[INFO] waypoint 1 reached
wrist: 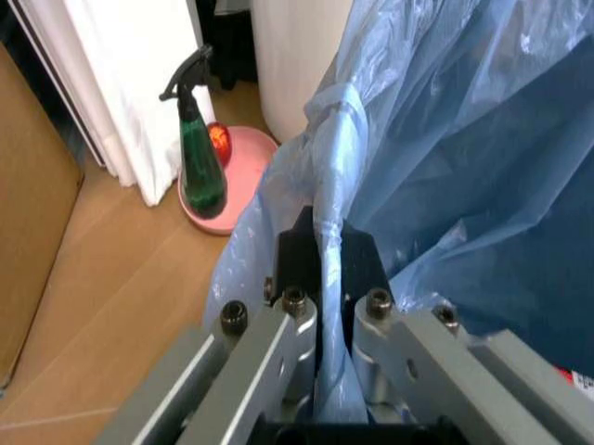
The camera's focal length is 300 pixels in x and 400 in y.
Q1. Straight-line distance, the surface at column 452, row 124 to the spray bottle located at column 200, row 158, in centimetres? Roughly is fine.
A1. 42 centimeters

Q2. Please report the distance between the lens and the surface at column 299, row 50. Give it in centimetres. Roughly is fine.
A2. 50 centimeters

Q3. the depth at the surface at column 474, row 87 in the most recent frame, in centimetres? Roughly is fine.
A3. 17 centimeters

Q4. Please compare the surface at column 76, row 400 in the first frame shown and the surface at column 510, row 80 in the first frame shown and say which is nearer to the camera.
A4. The surface at column 510, row 80 in the first frame shown

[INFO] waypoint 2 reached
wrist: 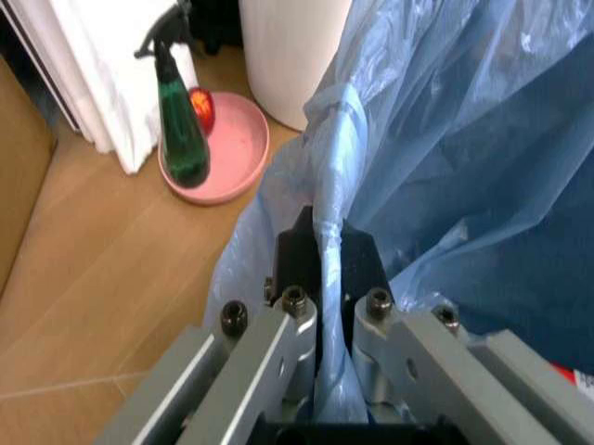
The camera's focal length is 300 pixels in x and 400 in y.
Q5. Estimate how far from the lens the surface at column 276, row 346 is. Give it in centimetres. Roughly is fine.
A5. 8 centimeters

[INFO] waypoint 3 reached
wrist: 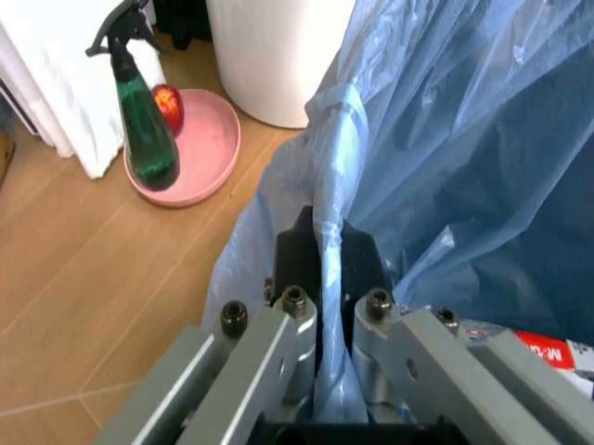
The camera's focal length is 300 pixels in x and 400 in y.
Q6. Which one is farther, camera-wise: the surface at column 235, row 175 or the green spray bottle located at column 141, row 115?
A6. The surface at column 235, row 175

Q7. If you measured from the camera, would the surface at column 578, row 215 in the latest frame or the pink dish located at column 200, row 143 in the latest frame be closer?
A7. The surface at column 578, row 215 in the latest frame

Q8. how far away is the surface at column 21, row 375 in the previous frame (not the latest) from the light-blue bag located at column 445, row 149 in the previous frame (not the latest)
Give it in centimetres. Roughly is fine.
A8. 56 centimeters

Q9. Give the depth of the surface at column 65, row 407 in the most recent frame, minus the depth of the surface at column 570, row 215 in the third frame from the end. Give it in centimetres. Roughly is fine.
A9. 19 centimeters

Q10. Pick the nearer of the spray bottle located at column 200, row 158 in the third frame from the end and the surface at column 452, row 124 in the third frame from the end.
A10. The surface at column 452, row 124 in the third frame from the end

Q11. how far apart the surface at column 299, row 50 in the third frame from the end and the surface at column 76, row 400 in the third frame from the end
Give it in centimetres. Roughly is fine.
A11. 53 centimeters

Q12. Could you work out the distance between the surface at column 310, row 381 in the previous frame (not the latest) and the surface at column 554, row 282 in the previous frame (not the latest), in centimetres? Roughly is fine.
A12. 21 centimeters

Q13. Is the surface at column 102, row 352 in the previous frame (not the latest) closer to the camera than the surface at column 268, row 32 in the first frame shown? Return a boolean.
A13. True

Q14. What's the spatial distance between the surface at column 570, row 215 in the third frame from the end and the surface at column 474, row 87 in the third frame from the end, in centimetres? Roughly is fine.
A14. 10 centimeters

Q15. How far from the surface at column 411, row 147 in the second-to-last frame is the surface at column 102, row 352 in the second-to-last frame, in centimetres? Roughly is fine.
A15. 46 centimeters

